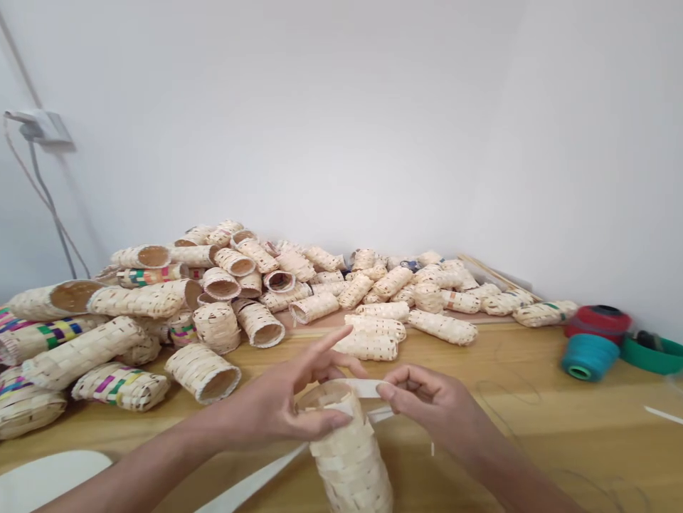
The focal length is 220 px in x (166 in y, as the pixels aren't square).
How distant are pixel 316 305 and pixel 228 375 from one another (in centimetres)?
22.2

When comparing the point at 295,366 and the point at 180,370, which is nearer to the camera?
the point at 295,366

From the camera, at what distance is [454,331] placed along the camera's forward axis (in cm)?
42.0

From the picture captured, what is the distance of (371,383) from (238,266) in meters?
0.429

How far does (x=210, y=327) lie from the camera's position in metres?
0.365

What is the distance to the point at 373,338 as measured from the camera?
14.92 inches

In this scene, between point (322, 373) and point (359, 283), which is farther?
point (359, 283)

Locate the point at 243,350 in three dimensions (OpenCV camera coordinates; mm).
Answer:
(-182, 233, 407)

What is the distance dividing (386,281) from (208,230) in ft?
1.601

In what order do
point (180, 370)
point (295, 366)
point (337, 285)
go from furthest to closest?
1. point (337, 285)
2. point (180, 370)
3. point (295, 366)

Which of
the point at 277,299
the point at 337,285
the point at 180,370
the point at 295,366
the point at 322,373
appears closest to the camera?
the point at 295,366

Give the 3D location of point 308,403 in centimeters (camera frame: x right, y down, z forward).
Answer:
(-3.2, 19.0, 21.6)

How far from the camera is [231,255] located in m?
0.480

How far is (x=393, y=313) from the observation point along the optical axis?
0.482 metres

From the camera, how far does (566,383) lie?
35.5 cm

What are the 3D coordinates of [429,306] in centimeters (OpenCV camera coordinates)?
(18.8, 14.5, 49.5)

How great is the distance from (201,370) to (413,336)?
0.376 metres

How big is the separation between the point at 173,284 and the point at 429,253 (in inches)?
25.68

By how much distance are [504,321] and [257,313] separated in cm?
54.0

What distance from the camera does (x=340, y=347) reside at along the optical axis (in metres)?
0.377

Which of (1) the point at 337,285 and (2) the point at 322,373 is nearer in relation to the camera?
(2) the point at 322,373

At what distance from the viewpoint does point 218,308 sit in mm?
380

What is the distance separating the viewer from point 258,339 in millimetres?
431
